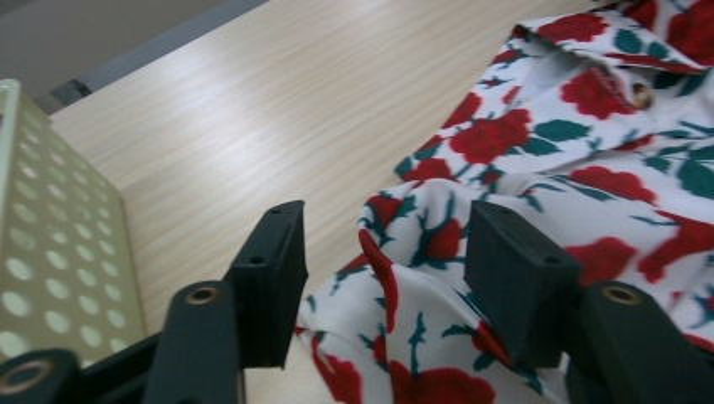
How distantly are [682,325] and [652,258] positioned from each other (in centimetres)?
2.1

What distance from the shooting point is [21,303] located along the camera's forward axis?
115 mm

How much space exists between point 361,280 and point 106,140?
262 millimetres

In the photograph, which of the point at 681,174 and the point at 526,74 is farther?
the point at 526,74

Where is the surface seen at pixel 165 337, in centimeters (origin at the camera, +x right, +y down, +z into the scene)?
(-3.0, 2.1, 5.7)

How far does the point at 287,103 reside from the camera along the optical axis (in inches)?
10.27

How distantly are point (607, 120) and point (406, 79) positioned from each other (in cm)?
11.9

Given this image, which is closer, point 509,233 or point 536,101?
point 509,233

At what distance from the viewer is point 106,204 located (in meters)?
0.214

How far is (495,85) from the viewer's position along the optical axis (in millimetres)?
216

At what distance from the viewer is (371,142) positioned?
0.714 ft

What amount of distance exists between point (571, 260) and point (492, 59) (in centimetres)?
20.1

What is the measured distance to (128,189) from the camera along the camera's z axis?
24.6 cm

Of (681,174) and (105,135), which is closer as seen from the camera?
(681,174)

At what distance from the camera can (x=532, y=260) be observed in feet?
0.238

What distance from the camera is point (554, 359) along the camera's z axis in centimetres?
7.5

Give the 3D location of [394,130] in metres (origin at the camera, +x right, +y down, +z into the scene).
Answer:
(0.023, -0.043, 0.219)

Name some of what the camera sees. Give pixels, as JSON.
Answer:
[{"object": "floral garment", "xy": [591, 192]}]
